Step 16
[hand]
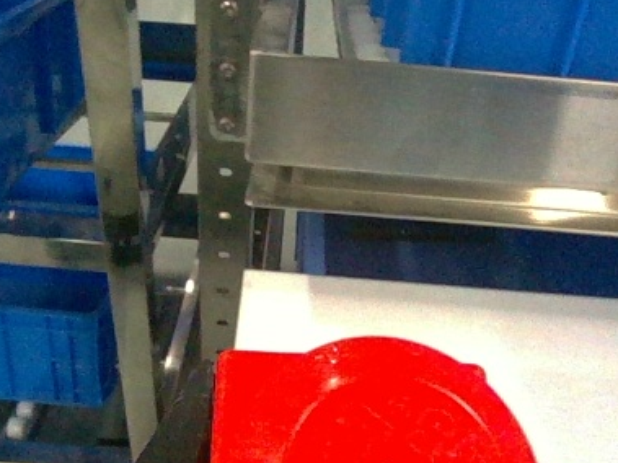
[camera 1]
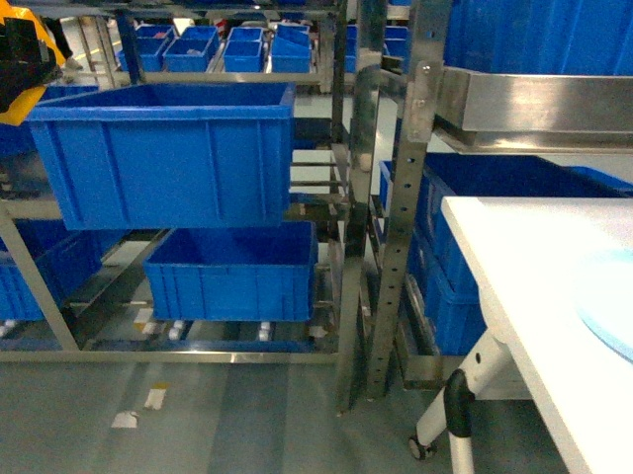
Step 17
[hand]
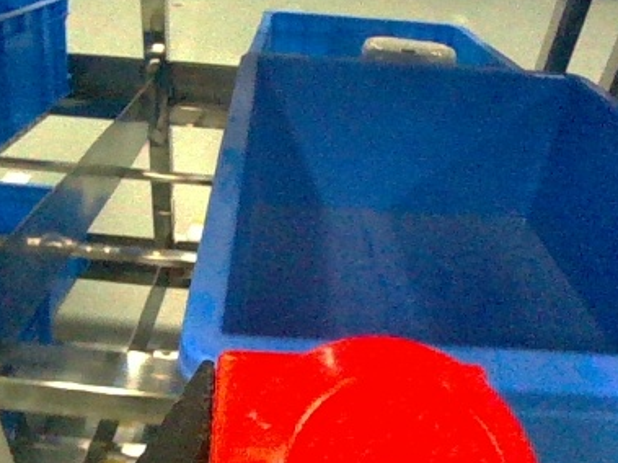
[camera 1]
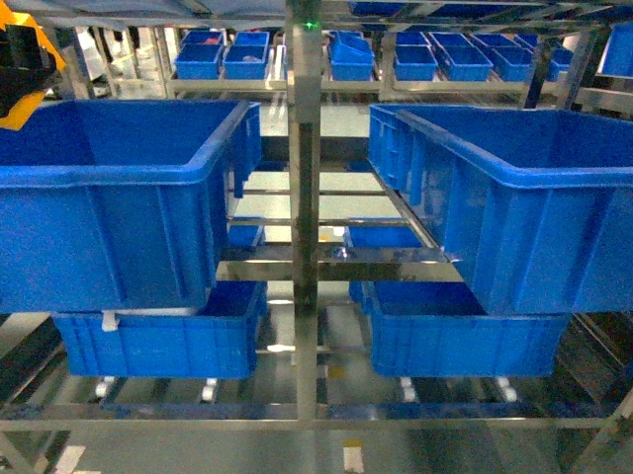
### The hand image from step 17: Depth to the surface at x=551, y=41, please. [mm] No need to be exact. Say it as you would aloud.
One thousand sixty-eight millimetres.

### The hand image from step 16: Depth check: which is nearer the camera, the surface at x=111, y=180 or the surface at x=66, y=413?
The surface at x=111, y=180.

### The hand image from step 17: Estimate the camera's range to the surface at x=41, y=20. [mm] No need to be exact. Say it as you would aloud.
Nine hundred forty-seven millimetres.

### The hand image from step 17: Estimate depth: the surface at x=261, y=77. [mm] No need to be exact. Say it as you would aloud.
Six hundred sixty-six millimetres.

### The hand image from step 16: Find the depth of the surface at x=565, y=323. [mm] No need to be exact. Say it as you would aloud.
Four hundred seventy millimetres.

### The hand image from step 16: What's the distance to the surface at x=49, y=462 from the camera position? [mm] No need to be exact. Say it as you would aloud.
Eight hundred forty-one millimetres.

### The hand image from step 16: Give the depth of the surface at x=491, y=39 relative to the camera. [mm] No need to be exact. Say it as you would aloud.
Three hundred sixty-two millimetres.

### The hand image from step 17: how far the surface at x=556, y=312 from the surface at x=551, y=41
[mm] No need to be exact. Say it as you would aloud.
Six hundred eight millimetres.

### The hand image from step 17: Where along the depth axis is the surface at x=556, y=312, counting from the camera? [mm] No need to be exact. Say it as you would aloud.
Six hundred eighteen millimetres.

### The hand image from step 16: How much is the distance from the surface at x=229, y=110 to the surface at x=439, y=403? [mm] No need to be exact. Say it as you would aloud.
Five hundred millimetres.

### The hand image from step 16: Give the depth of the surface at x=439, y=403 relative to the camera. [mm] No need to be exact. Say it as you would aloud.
Sixty-five millimetres.

